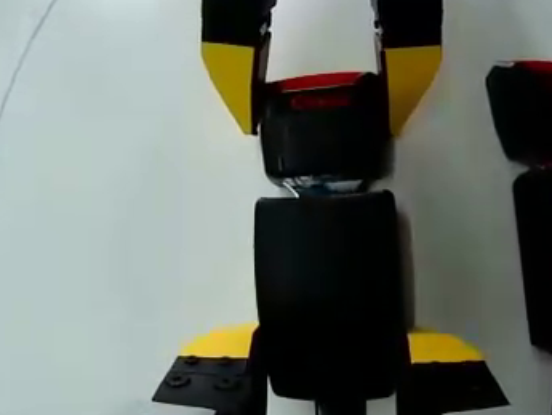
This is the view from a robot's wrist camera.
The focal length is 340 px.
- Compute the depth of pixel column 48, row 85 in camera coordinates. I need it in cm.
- roughly 21 centimeters
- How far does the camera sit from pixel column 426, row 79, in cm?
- roughly 11 centimeters
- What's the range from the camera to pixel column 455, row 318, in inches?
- roughly 5 inches
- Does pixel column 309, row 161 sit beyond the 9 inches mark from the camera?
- no
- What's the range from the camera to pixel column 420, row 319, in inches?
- roughly 5 inches
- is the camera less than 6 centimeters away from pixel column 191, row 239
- no
